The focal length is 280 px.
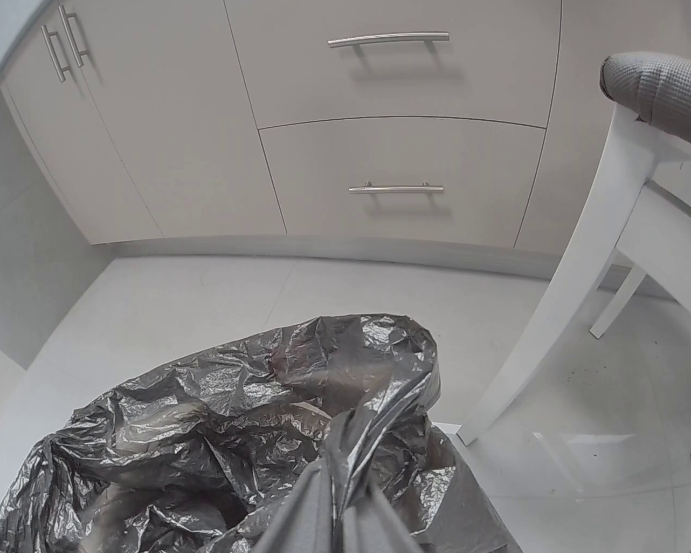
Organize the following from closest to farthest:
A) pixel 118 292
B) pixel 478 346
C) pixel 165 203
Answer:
1. pixel 478 346
2. pixel 165 203
3. pixel 118 292

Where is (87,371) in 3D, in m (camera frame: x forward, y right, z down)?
(0.500, -0.641, 0.215)

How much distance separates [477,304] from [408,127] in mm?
358

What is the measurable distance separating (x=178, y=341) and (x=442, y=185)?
61.3cm

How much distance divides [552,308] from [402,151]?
13.39 inches

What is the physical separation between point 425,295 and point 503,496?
15.45 inches

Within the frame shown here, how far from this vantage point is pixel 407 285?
601 mm

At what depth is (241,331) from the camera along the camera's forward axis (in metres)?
0.553

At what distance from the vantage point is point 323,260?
2.275ft

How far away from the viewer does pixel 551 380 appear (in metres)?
0.403

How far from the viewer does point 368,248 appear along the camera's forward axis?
2.122 feet

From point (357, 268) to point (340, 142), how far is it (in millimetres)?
299

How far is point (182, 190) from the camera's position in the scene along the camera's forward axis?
55.7 centimetres

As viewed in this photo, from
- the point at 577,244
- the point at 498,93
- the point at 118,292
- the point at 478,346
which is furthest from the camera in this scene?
the point at 118,292

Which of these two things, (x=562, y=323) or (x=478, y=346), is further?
(x=478, y=346)

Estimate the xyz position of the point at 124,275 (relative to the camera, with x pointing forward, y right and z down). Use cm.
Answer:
(77.9, -73.5, -2.6)

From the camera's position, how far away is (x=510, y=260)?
1.851 ft

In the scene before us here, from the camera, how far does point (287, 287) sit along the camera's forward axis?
636mm

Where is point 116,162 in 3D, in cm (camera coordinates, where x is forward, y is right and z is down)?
(52.2, -52.9, -28.7)

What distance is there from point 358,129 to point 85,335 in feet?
2.848

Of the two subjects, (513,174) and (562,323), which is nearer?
(562,323)

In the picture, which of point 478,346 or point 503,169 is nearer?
point 503,169

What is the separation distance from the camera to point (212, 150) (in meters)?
0.481
